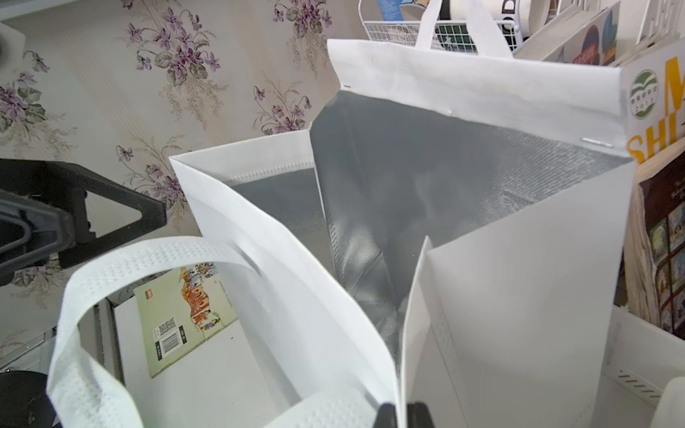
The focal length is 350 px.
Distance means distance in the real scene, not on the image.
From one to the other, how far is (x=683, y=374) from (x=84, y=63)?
76.0 centimetres

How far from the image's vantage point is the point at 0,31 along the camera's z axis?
8.46 inches

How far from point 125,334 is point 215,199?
1.568ft

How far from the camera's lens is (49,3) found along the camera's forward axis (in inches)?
19.25

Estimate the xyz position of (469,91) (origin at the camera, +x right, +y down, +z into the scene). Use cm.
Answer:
(6.0, -5.4, 15.6)

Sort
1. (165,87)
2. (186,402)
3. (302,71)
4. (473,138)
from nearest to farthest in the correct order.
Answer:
(473,138) < (186,402) < (165,87) < (302,71)

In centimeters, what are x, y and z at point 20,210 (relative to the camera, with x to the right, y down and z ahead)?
(-13.9, -0.1, 17.8)

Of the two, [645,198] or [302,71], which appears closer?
[645,198]

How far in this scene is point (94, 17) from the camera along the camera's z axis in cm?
54.0

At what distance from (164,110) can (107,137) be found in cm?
8.8

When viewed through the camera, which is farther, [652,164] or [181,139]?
[181,139]

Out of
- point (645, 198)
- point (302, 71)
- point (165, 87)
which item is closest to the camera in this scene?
point (645, 198)

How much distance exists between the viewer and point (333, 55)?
0.226 metres

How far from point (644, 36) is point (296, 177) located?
335mm

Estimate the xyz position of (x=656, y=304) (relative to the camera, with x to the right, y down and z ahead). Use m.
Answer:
(0.240, 0.065, 0.227)

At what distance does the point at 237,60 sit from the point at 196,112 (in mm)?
109

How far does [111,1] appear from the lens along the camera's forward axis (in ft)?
1.783

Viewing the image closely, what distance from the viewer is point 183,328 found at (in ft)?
1.735

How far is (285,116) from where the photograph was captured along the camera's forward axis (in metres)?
0.718

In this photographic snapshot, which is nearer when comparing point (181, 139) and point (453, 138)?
point (453, 138)

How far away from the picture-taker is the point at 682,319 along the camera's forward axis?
0.247m

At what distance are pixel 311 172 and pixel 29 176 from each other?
0.529ft

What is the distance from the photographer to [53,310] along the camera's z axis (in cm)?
62.8
